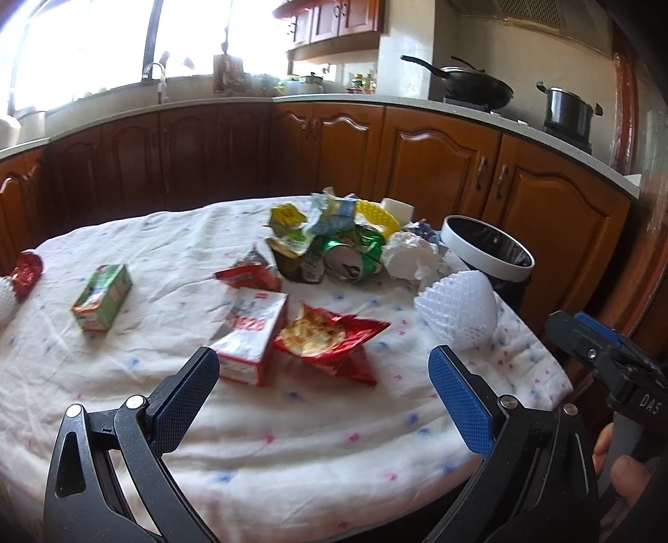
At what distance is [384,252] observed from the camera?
11.35 inches

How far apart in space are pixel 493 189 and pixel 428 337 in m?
0.628

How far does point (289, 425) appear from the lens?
0.155 metres

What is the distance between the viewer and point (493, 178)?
59.3 centimetres

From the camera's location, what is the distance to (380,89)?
1055mm

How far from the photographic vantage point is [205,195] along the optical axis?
141.3cm

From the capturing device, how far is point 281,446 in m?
0.141

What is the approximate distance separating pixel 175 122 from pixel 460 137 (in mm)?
1361

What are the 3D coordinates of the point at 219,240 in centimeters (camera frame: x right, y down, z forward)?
(-15.0, -5.0, 35.6)

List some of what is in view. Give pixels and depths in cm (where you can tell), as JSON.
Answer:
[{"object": "wok", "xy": [471, 88], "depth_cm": 64.4}, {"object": "cloth-covered table", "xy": [292, 439], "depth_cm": 14.6}, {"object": "torn red snack bag", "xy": [329, 338], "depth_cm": 18.0}, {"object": "green can", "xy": [346, 259], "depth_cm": 28.3}, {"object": "green carton", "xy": [102, 297], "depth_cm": 19.3}, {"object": "pot", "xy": [570, 109]}]

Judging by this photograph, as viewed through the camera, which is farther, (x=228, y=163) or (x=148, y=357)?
(x=228, y=163)

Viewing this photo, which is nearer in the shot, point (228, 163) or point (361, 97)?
point (361, 97)

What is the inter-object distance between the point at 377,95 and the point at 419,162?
1.025 feet

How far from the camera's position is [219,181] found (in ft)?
4.655

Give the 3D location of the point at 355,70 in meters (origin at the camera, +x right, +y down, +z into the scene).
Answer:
(0.239, -1.418, 1.376)

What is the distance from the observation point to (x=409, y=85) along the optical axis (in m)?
0.924

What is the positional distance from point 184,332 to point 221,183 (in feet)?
4.780

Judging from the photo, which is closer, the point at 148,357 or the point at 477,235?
the point at 148,357
